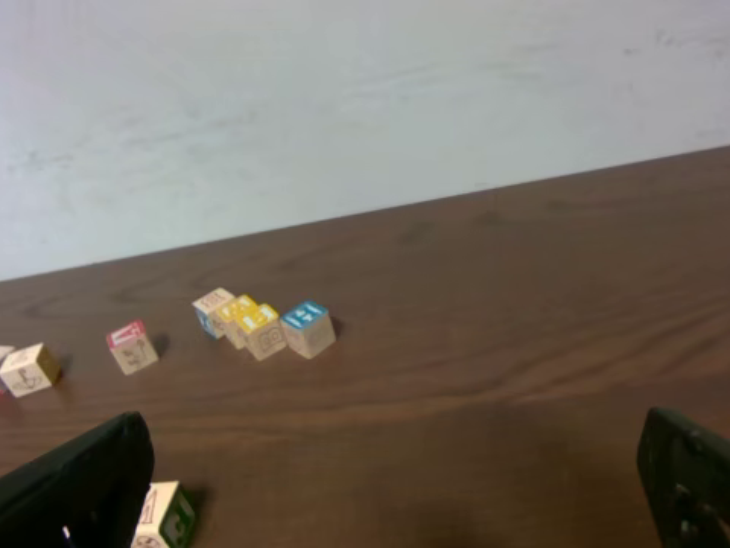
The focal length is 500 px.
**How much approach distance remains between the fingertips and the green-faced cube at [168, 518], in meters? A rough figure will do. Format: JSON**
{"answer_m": 0.11}

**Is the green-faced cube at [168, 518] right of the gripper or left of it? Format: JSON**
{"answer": "left"}

